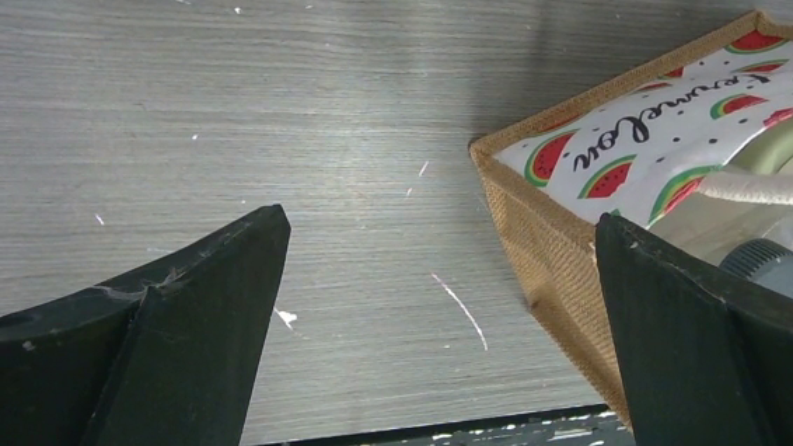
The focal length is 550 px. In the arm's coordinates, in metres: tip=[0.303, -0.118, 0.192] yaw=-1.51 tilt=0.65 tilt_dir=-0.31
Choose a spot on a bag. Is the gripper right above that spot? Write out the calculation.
Bag: pixel (596, 154)
Going straight down, the gripper lands at: (358, 101)
Offset right in the image ~ 0.108 m
Offset up in the image ~ -0.017 m
Image right, in the arm's axes = (cos(yaw), sin(yaw)) = (cos(-1.51), sin(-1.51)) = (0.061, -0.998)
Image up, in the arm's axes = (-sin(yaw), cos(yaw)) = (0.998, 0.061)
Move = offset right * image right + offset up * image up = 0.108 * (0.061, -0.998) + (-0.017) * (0.998, 0.061) = (-0.010, -0.109) m
Target = tip + move = (0.303, -0.118) + (-0.010, -0.109) = (0.293, -0.227) m
Length of the move = sqrt((-0.010)**2 + (-0.109)**2) = 0.109 m
Lined up (within 0.02 m)? 0.109 >= 0.02, so no
